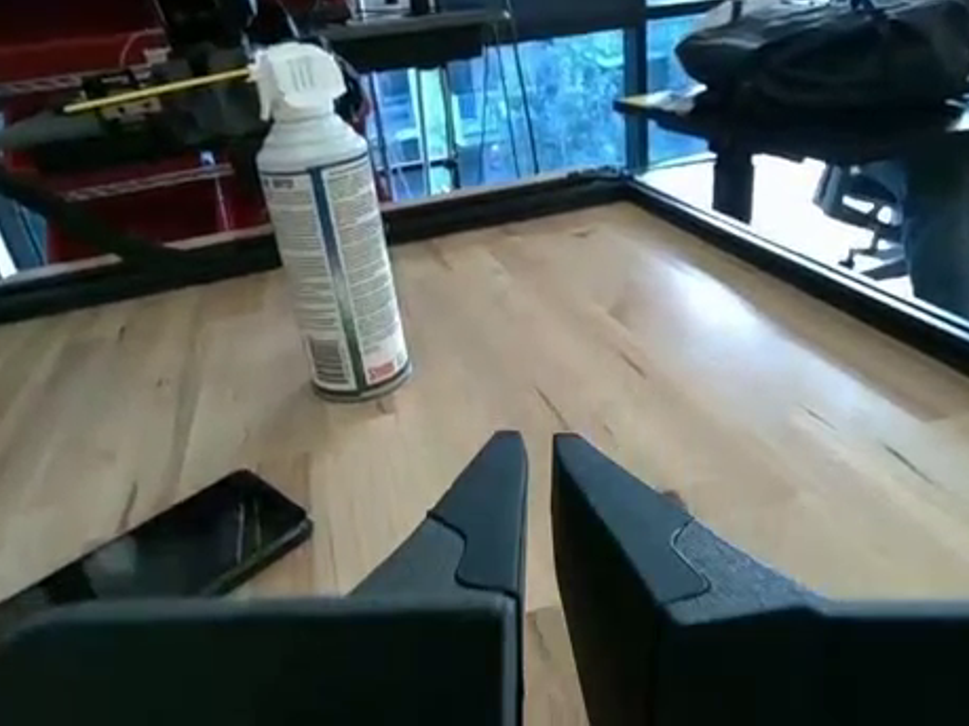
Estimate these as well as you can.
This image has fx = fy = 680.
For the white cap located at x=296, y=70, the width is 5 centimetres.
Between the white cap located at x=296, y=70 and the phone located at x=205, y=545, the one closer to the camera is the phone.
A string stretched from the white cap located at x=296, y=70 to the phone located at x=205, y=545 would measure 26 centimetres.
